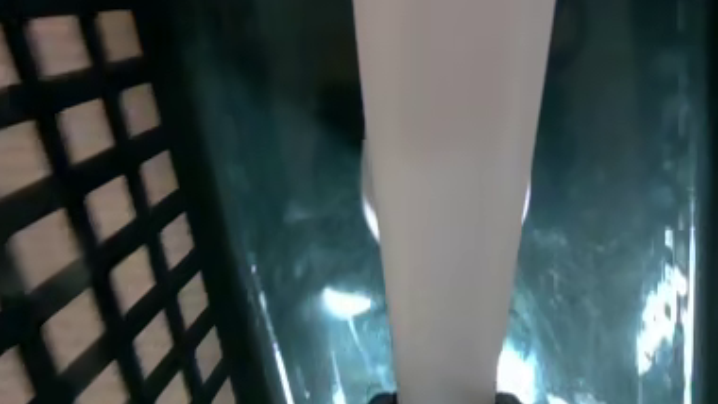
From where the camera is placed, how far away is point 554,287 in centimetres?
13.2

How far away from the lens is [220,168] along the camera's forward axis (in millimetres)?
131

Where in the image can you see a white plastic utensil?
[454,134]

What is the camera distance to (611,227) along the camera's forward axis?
125 mm

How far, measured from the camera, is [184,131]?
125 mm

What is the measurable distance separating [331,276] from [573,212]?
2.13 inches

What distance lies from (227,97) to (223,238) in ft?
0.098

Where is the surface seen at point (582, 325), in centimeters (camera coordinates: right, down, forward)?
(5.1, 2.8, 13.4)

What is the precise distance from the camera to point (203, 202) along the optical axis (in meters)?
0.129

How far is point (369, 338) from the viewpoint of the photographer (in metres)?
0.141

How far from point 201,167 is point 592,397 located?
103 millimetres

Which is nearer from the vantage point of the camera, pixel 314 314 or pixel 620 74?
pixel 620 74

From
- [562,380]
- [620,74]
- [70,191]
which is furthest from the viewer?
[562,380]

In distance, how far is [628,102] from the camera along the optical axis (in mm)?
117

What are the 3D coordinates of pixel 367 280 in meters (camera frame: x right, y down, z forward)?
(0.002, 0.017, 0.136)

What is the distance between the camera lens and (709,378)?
0.434ft

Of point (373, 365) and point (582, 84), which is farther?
point (373, 365)
